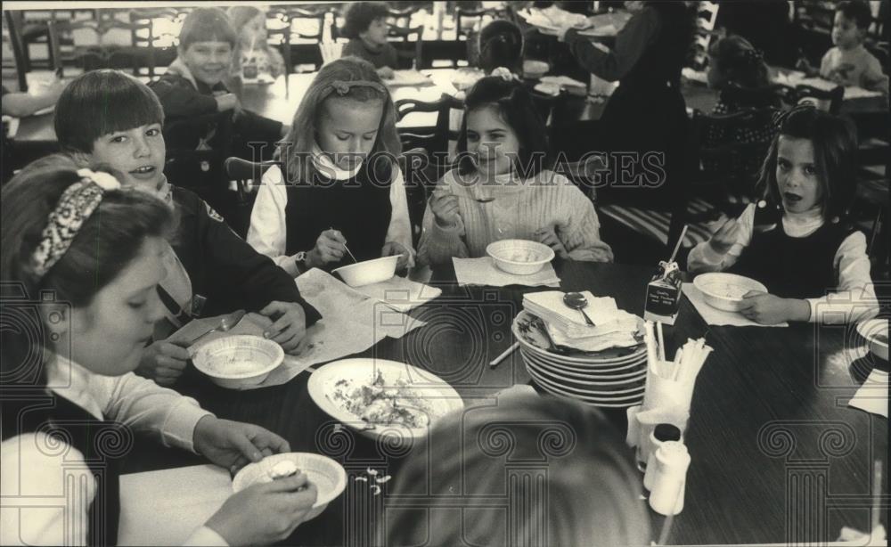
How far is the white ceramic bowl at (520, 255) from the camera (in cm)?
211.1
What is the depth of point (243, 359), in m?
1.55
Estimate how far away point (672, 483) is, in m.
1.19
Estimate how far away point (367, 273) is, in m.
1.90
